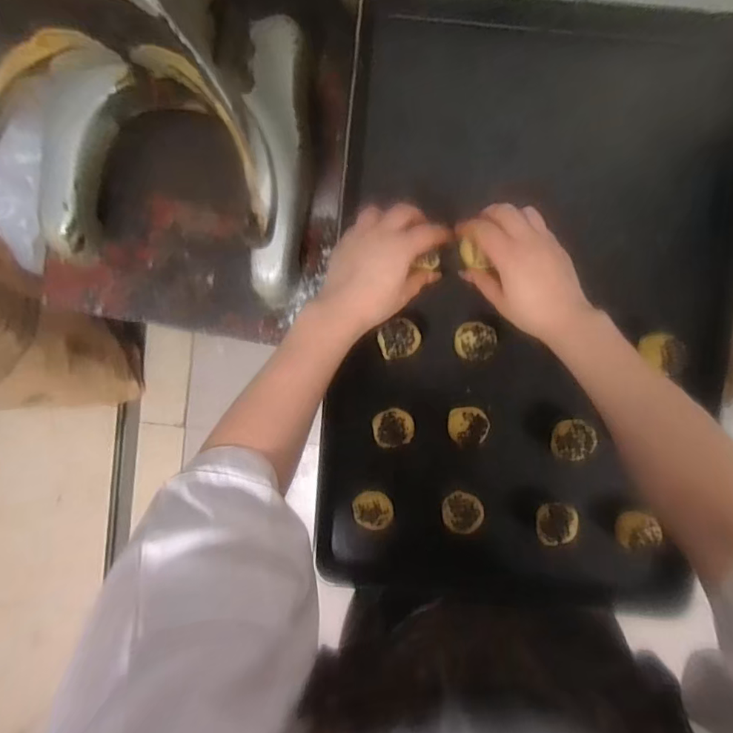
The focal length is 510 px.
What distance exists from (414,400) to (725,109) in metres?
0.419

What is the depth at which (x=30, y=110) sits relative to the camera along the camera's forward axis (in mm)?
843

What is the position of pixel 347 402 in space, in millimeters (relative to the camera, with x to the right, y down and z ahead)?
(-19, 44, 594)

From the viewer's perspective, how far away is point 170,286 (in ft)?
2.958

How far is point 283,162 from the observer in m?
0.759

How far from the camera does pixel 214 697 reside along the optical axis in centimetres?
25.5

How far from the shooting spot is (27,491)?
4.680ft

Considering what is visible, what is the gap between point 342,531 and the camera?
0.569m

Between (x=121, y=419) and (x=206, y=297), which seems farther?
(x=121, y=419)

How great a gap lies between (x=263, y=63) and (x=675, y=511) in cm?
78.8

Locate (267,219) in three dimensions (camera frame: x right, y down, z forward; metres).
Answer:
(-0.122, -0.185, 0.670)

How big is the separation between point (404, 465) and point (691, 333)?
0.342m

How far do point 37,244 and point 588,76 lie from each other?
0.870 m

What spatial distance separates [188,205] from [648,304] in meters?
0.722

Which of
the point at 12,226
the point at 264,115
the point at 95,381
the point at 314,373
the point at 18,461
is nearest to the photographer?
the point at 314,373

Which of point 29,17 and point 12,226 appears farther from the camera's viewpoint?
point 12,226

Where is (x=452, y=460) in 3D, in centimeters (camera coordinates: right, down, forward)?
(10.7, 11.6, 60.2)

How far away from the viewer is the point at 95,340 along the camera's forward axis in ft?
3.919

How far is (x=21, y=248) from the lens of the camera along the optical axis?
907 mm

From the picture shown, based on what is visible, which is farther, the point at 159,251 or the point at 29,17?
the point at 159,251

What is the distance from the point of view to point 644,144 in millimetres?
484

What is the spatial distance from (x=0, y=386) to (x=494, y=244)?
99.3cm

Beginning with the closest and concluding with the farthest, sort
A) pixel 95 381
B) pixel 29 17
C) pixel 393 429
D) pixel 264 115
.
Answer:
1. pixel 393 429
2. pixel 29 17
3. pixel 264 115
4. pixel 95 381
